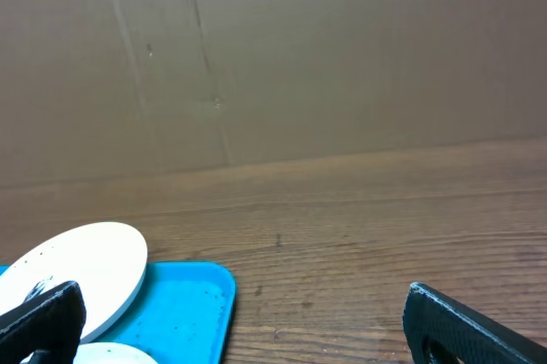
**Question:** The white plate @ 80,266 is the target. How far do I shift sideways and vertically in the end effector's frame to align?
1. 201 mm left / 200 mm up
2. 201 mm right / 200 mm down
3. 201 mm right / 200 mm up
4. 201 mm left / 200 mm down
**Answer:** 4.

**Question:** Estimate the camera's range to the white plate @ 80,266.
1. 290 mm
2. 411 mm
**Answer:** 2.

